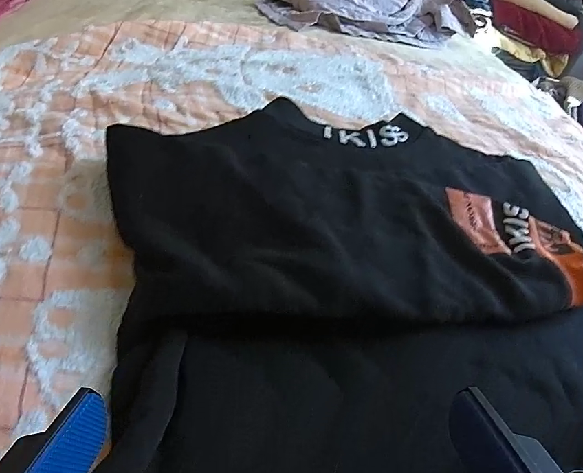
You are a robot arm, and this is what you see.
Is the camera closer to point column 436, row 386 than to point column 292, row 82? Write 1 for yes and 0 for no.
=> 1
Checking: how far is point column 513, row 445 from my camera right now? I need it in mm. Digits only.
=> 76
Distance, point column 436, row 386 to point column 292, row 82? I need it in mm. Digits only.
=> 378
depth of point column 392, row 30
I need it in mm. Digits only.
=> 771
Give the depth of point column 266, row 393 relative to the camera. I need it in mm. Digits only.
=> 168
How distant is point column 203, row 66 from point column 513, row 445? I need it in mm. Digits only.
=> 475
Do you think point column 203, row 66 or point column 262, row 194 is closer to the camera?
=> point column 262, row 194
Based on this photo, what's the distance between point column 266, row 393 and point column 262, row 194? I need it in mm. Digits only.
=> 126
